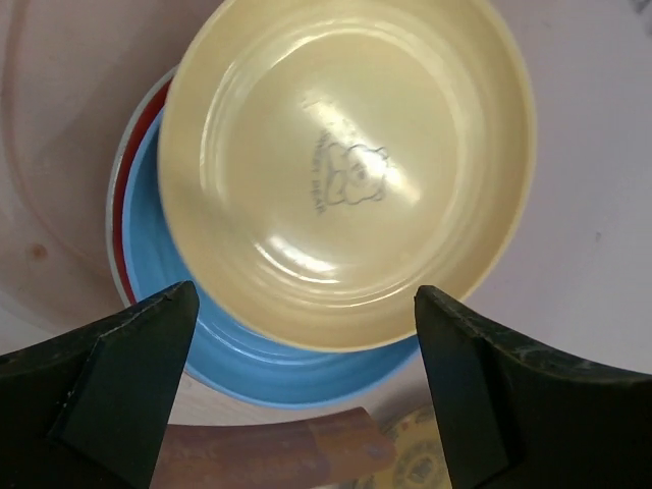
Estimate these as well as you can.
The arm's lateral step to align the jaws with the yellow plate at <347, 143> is 0.8 inches to the right.
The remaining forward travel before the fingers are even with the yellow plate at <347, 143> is 3.8 inches.
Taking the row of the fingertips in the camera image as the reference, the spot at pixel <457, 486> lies below it.
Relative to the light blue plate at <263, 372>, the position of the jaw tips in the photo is higher.
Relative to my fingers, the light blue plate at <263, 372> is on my left.
